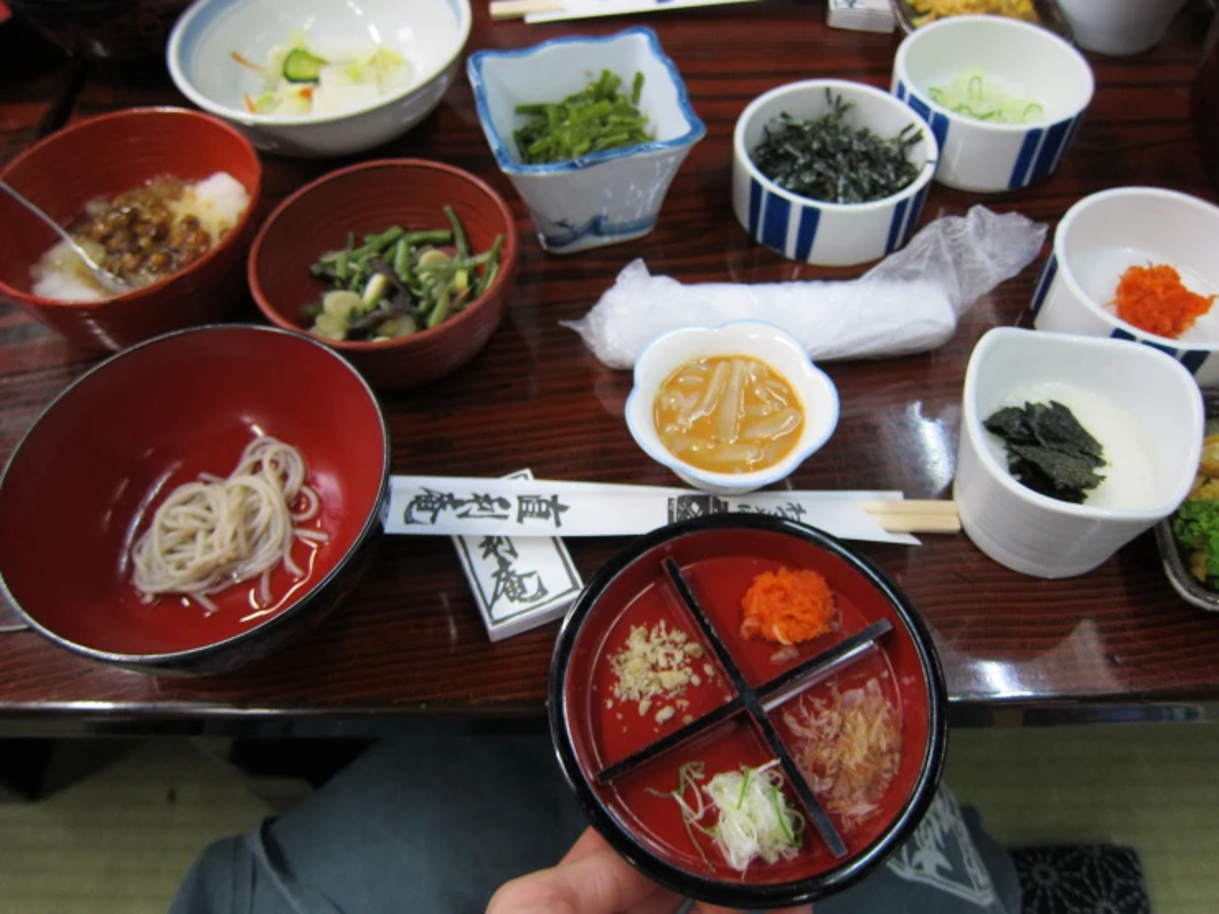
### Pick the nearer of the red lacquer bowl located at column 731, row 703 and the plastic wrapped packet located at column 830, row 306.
The red lacquer bowl.

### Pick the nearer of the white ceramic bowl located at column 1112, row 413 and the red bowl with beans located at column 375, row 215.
The white ceramic bowl.

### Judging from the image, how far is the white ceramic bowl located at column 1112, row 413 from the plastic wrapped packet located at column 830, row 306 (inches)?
Roughly 4.2 in.

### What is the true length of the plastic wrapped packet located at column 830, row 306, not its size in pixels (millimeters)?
Roughly 181 mm.

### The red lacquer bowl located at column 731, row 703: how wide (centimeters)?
Roughly 12.5 cm.

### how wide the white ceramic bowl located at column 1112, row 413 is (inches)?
Roughly 3.3 in.

